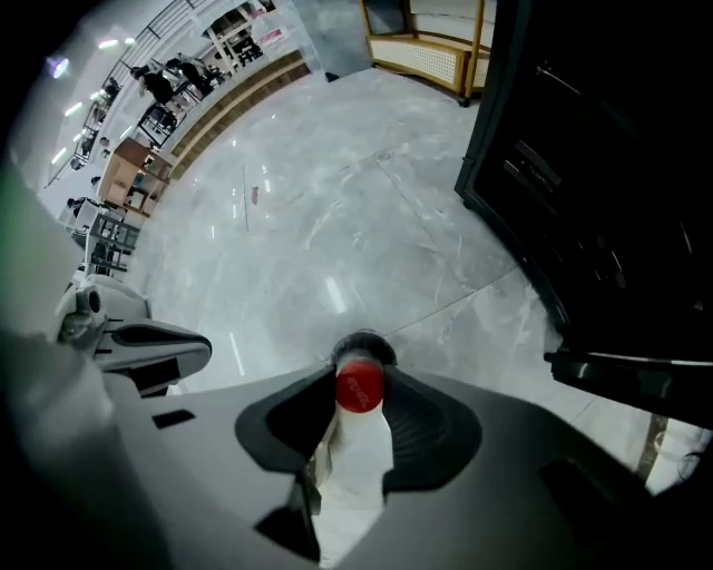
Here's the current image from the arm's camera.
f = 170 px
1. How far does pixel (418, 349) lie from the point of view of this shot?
0.285 m
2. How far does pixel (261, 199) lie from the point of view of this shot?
0.457 m
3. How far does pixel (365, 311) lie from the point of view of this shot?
0.319 m
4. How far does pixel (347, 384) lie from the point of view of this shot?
0.097 m
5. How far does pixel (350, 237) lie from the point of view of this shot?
0.353 m
